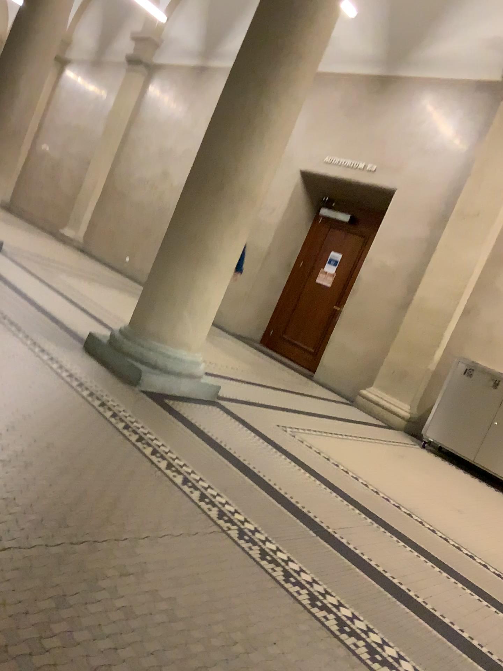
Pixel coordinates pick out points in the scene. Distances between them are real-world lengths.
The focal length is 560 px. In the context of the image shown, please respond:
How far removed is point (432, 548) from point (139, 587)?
1826 millimetres

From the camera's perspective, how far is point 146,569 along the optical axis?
1605 millimetres

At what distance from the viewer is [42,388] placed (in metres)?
2.65

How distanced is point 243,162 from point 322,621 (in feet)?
8.87

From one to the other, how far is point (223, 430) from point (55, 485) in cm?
152

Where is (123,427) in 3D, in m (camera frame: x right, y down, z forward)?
(-0.60, 0.46, 2.62)

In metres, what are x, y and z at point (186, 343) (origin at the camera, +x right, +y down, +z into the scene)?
(-0.43, 0.10, 3.74)

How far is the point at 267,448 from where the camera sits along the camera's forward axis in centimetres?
329

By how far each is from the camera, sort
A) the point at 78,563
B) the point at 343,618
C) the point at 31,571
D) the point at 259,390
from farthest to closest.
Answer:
the point at 259,390
the point at 343,618
the point at 78,563
the point at 31,571

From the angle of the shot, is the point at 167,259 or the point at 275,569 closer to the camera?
the point at 275,569

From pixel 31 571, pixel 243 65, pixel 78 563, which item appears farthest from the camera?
pixel 243 65

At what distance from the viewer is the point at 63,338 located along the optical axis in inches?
146

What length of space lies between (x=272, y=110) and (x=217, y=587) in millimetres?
2849

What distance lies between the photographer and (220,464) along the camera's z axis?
272 centimetres

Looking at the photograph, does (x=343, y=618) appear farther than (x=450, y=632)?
No

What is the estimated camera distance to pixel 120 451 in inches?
92.2

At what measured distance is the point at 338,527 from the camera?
2.57 meters

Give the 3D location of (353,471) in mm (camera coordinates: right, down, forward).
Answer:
(668, 931, 3627)

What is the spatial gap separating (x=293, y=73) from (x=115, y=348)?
2085mm

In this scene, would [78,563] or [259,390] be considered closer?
[78,563]

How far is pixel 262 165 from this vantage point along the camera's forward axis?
3604 millimetres

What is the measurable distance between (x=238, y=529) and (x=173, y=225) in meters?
2.21

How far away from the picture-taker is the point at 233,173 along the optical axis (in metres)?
3.57
